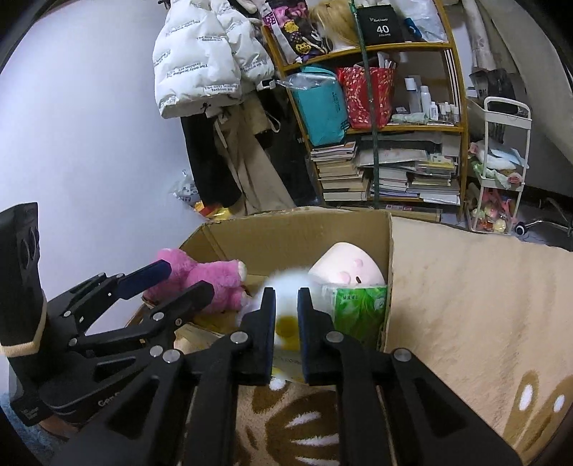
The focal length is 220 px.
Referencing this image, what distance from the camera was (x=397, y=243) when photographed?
0.298m

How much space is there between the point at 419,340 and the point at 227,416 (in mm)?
217

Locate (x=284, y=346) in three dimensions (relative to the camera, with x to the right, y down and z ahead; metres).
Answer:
(-0.001, 0.064, 0.120)

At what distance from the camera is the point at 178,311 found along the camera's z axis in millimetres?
120

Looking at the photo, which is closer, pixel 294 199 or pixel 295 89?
pixel 295 89

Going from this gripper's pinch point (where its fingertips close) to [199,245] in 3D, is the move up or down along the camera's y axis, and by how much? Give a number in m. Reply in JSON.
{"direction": "up", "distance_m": 0.026}

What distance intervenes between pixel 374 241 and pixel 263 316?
0.506ft

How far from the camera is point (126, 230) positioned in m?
0.859

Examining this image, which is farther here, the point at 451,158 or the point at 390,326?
the point at 451,158

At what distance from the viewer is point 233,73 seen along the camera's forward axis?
0.543 meters

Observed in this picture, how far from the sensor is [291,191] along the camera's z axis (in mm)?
1059

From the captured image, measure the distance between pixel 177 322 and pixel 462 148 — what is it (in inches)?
38.32

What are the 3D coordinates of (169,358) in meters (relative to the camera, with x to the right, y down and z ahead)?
(-0.042, 0.043, 0.063)

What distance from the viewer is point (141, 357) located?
2.77 inches

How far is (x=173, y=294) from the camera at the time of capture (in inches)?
7.64

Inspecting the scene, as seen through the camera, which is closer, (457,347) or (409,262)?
(457,347)

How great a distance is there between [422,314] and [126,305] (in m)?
1.207

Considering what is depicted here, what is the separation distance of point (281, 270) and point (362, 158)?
0.740 m

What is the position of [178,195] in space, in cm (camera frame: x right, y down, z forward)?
(-50.9, -20.2, 95.7)

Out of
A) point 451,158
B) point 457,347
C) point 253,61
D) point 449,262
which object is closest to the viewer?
point 457,347

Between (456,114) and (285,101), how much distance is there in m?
0.774

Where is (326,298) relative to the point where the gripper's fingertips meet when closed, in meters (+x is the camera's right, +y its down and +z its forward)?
(0.029, 0.008, 0.028)

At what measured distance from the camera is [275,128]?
941 mm

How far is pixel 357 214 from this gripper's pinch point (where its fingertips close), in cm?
11.5

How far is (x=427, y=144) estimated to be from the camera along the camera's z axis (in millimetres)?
713

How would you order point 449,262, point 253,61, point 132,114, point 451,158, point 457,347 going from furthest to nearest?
point 132,114
point 451,158
point 253,61
point 449,262
point 457,347

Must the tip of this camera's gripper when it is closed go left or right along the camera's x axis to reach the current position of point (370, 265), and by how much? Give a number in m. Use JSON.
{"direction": "right", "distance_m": 0.080}
